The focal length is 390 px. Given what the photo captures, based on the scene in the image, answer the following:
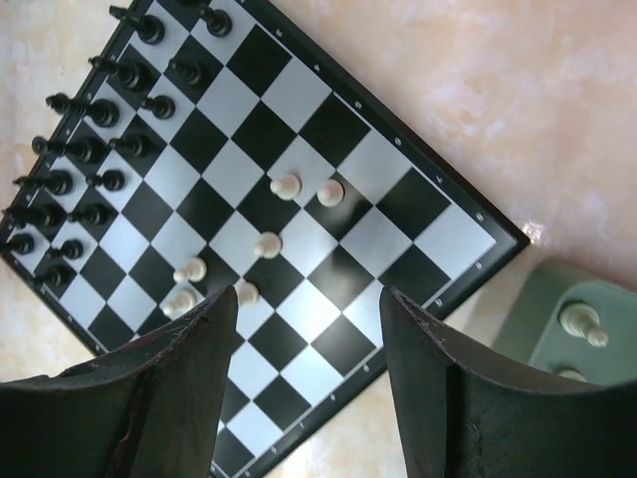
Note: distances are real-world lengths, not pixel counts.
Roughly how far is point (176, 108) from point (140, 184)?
0.191 feet

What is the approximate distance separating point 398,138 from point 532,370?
171 mm

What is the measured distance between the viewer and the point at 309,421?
0.265m

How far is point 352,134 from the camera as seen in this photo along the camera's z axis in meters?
0.230

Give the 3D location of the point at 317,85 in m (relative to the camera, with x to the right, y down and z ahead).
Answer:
(-0.001, -0.093, 0.230)

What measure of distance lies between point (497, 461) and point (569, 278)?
159mm

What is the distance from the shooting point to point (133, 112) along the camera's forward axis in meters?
0.260

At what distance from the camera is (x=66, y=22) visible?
0.280 meters

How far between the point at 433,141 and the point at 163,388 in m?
0.209

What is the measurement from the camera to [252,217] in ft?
0.827

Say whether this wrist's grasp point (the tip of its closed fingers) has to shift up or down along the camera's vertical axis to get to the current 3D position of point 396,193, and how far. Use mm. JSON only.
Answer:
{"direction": "up", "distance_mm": 49}

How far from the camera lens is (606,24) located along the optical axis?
20.5cm

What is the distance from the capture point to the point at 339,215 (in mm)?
239

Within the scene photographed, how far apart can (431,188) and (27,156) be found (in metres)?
0.311

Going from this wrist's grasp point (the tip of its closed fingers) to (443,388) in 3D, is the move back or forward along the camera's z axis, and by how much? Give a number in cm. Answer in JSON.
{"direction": "back", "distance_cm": 7.2}

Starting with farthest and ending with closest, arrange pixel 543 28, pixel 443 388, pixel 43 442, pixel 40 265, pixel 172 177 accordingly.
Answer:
pixel 40 265, pixel 172 177, pixel 543 28, pixel 443 388, pixel 43 442

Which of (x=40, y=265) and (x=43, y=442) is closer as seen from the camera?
(x=43, y=442)

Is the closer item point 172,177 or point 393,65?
point 393,65

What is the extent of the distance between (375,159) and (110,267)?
205 millimetres

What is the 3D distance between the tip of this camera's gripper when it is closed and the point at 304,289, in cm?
10.3

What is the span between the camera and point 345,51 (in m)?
0.239

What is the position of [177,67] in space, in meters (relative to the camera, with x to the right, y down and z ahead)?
(-0.082, -0.102, 0.226)

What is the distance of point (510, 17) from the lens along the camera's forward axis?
215mm

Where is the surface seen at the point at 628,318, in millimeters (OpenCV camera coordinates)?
(179, 44, 222)

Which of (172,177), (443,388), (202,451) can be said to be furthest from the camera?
(172,177)

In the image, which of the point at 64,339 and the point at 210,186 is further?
the point at 64,339

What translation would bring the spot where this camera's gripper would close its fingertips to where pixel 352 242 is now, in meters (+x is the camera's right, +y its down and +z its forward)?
(0.025, -0.020, 0.090)
